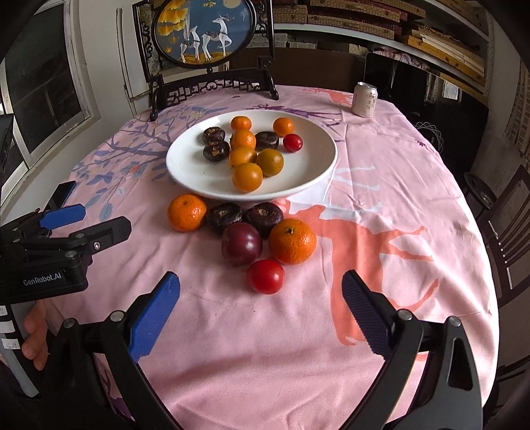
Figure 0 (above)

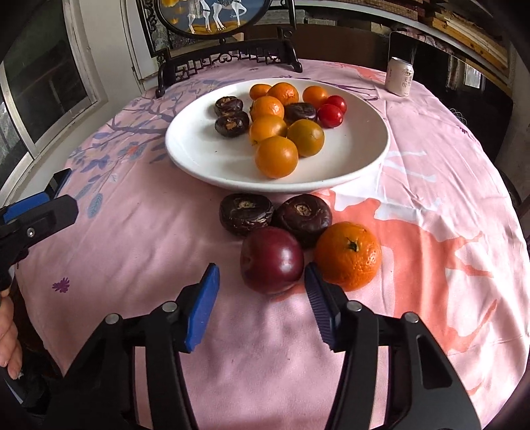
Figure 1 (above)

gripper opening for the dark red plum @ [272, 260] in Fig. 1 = 37 millimeters
